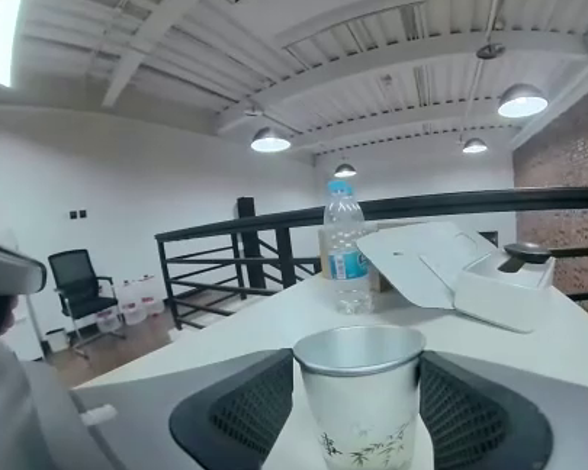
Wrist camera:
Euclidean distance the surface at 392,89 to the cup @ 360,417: 415 cm
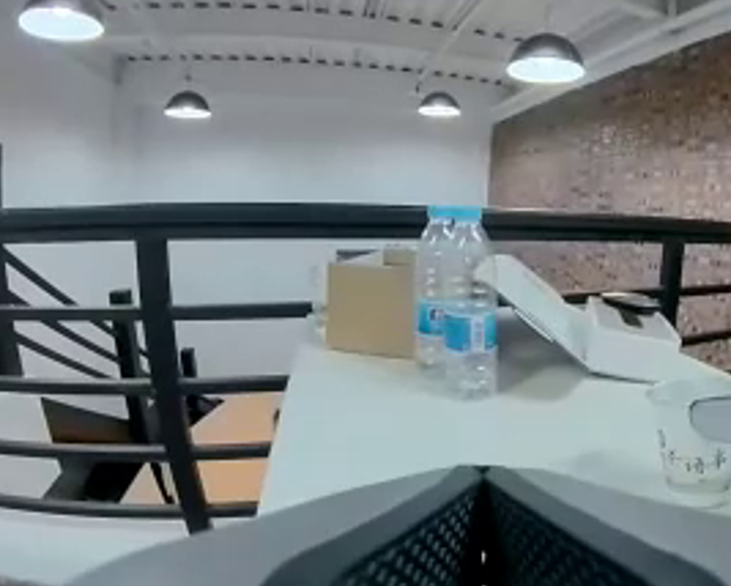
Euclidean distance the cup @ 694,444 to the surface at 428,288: 32 cm
